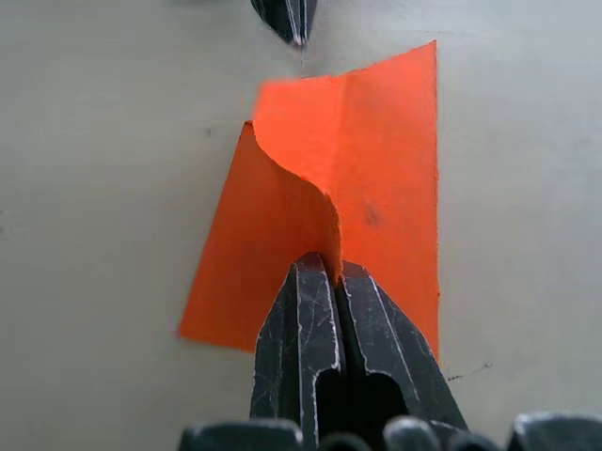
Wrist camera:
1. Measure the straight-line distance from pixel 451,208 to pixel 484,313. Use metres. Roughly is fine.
0.04
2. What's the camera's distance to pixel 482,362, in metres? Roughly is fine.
0.10
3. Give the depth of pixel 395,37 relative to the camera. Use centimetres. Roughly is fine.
17
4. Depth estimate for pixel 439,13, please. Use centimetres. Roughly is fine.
19
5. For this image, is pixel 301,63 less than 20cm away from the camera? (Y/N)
Y
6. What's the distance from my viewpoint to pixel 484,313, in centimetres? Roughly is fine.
11
